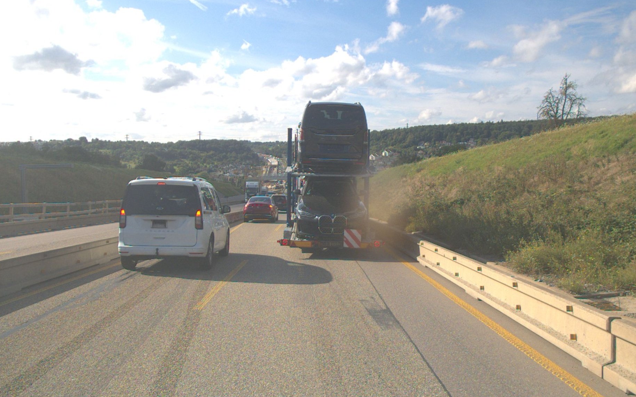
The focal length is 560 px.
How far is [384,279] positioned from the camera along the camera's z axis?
34.0ft

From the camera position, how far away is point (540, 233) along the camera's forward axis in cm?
1281

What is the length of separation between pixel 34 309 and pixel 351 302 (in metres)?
4.31

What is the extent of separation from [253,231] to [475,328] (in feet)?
58.7

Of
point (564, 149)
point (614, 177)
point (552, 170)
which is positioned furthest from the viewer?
point (564, 149)

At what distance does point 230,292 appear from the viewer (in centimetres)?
905

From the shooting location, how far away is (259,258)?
44.8 ft

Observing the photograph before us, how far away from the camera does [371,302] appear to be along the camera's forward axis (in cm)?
817

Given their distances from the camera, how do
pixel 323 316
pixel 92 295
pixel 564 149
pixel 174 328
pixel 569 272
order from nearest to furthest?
pixel 174 328, pixel 323 316, pixel 92 295, pixel 569 272, pixel 564 149

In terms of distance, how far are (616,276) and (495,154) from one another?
39.4 metres

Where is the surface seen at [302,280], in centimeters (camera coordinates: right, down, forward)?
(-28, 143, 1035)

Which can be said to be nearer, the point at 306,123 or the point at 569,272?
the point at 569,272

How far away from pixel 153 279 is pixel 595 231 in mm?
8451

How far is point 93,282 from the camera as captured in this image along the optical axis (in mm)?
9920

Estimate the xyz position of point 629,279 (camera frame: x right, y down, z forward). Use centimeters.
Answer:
(482, 119, 871)

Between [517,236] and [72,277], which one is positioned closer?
[72,277]

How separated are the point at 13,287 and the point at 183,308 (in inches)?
116

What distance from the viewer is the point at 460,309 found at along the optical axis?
781 cm

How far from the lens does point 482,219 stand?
17.4 meters

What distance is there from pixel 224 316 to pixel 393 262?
6.55 m

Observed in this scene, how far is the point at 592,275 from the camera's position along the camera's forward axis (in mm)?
9397

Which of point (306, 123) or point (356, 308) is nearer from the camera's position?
point (356, 308)

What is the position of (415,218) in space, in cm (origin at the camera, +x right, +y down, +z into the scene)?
(414, 82, 2396)
